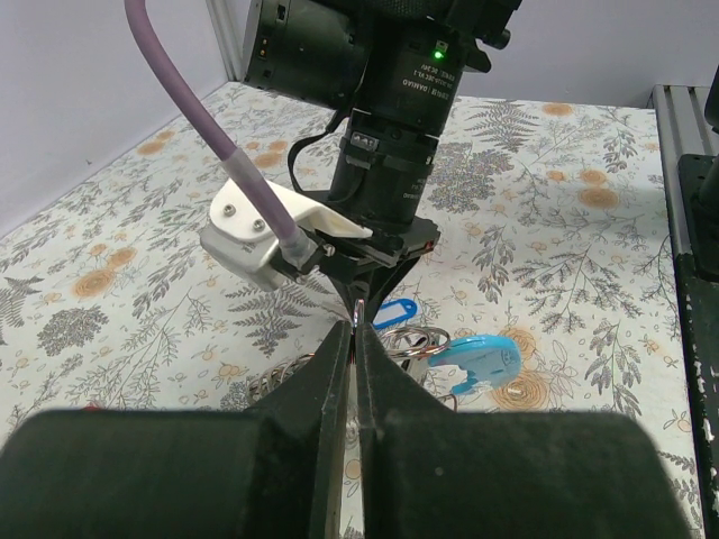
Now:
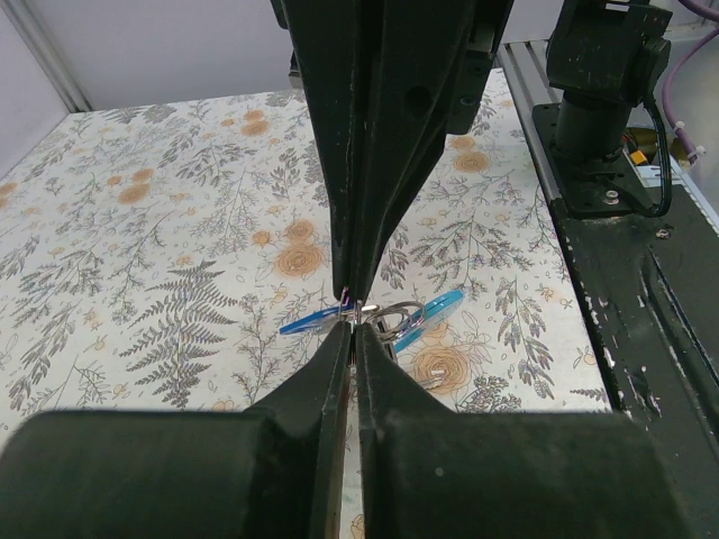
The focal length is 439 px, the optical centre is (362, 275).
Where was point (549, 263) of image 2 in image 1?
[661, 317]
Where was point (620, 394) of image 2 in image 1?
[713, 471]
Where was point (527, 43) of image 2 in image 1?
[691, 88]
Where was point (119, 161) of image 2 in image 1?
[260, 129]
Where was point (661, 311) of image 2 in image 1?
out of view
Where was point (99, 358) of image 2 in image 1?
[208, 294]
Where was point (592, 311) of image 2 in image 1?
[699, 378]
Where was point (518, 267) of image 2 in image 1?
[624, 313]
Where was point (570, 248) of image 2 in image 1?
[688, 308]
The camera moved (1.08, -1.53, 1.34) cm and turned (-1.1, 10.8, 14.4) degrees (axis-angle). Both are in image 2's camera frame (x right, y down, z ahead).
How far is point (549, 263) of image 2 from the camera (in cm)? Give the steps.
Same point in image 1: (661, 317)
Lens distortion: small
With the camera's turn undone = (661, 317) rotated by (1.1, -10.8, -14.4) degrees = (553, 246)
Shift in y = 246 − 263 = -17 px
Pixels from centre = 246 − 275 = -29 px
Depth = (focal length × move down − pixels from centre × move ahead) ÷ shift = (439 × (-1.53) − (-29) × 1.34) ÷ (-17) = (-671.67 − (-38.86)) ÷ (-17) = -632.81 ÷ (-17) = 37.2 cm
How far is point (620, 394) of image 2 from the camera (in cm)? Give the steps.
Same point in image 1: (713, 471)
Lens distortion: small
With the camera's turn undone = (713, 471) rotated by (1.1, -10.8, -14.4) degrees = (623, 366)
Shift in y = 366 − 394 = -28 px
Pixels from centre = 366 − 275 = 91 px
Depth = (focal length × move down − pixels from centre × move ahead) ÷ shift = (439 × (-1.53) − 91 × 1.34) ÷ (-28) = (-671.67 − 121.94) ÷ (-28) = -793.61 ÷ (-28) = 28.3 cm
